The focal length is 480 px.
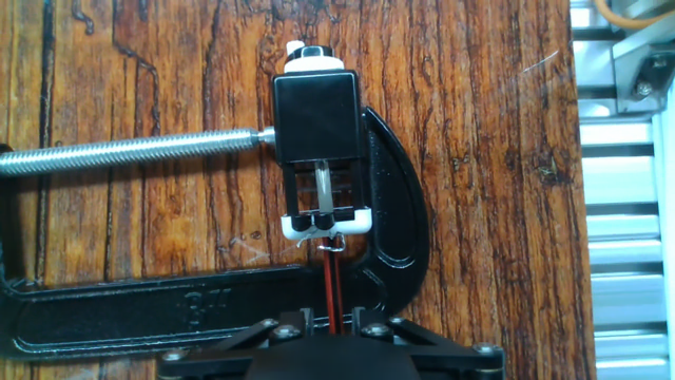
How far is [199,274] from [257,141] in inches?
3.53

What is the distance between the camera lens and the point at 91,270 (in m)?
0.306

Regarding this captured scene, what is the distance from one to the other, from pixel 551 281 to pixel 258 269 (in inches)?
7.51

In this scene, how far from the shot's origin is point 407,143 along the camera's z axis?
0.316 metres

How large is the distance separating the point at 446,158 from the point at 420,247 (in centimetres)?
6.2

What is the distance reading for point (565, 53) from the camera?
0.321 metres

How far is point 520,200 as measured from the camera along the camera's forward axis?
1.038 feet

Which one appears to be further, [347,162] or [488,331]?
[488,331]

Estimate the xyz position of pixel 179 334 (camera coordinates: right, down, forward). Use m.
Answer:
(-0.099, 0.091, 0.295)

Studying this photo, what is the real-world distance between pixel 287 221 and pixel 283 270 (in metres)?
0.074

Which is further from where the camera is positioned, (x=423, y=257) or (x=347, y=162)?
(x=423, y=257)

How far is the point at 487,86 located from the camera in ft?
1.044

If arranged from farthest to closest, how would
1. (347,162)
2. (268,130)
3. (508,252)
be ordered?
1. (508,252)
2. (268,130)
3. (347,162)

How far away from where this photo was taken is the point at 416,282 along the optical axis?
0.300 m

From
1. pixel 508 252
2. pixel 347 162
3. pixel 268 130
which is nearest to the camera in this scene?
pixel 347 162

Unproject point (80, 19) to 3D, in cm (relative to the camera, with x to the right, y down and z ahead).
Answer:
(-16.9, -10.8, 31.0)

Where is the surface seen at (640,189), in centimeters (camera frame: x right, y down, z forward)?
(20.1, 0.2, 32.1)

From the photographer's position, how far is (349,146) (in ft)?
0.762

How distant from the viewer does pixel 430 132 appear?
0.317 metres

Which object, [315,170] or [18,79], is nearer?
[315,170]

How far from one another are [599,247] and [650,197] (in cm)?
4.8

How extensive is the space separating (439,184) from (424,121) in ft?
0.140

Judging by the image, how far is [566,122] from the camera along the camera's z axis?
12.57 inches
